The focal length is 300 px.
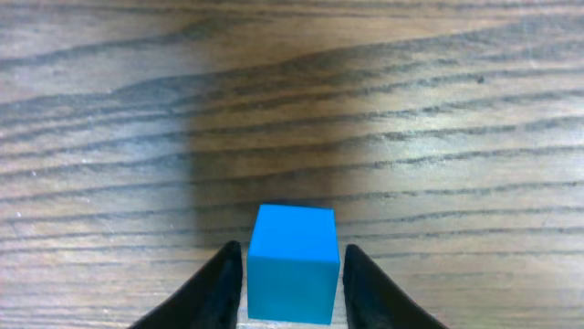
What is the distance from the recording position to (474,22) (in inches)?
3.11

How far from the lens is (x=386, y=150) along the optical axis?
0.094 m

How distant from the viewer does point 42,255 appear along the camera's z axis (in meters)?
0.118

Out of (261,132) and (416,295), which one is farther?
(416,295)

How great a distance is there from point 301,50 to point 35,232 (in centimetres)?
12.0

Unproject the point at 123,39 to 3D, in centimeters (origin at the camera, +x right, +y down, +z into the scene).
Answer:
(-4.7, -3.6, 8.4)

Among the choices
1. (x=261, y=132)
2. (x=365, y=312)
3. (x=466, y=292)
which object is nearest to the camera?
(x=365, y=312)

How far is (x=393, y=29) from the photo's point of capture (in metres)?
0.080

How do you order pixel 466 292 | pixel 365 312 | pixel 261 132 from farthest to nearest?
pixel 466 292, pixel 261 132, pixel 365 312

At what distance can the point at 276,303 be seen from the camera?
0.278 feet

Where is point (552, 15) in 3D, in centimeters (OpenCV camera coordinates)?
(6.8, -4.0, 7.8)

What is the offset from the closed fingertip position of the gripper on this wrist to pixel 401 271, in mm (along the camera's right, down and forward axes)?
(42, 9, 15)

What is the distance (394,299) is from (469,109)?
0.060 m

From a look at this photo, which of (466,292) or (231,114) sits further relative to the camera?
(466,292)

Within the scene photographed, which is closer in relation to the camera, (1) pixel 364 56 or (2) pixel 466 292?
(1) pixel 364 56

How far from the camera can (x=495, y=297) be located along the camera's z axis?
118mm

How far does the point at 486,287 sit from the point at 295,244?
85 millimetres

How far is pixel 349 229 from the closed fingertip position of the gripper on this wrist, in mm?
23

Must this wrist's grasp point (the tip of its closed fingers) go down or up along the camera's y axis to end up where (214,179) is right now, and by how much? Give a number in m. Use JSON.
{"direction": "up", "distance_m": 0.027}

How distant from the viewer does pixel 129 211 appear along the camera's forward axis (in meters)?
0.108

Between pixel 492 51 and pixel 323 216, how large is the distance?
0.068 meters

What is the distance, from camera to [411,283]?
11.6cm

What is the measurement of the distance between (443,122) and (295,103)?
4.5 cm

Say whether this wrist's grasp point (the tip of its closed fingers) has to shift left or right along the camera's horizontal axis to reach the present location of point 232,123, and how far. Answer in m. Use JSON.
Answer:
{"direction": "left", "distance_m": 0.018}

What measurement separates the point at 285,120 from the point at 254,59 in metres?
0.020

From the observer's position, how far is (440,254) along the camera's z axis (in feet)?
0.361

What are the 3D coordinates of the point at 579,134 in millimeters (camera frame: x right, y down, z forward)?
(88, -10, 90)
